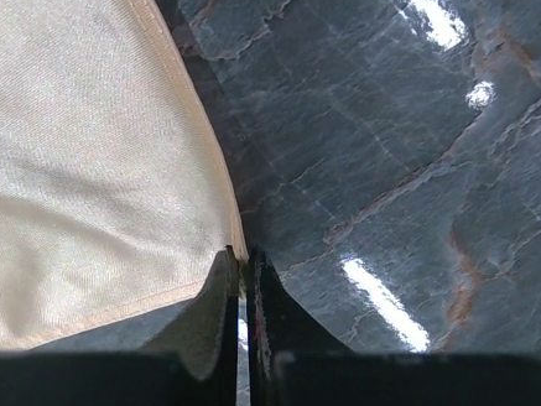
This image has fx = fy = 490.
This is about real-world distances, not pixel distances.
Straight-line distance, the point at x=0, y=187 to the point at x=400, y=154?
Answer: 4.7 inches
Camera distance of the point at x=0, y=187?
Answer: 5.7 inches
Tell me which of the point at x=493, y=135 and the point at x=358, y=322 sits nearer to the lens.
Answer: the point at x=493, y=135
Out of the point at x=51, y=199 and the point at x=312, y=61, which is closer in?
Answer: the point at x=312, y=61
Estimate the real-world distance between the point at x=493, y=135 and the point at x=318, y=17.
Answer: 2.2 inches
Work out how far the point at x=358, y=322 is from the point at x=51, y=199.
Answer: 4.3 inches
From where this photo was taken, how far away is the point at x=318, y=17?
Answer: 4.4 inches
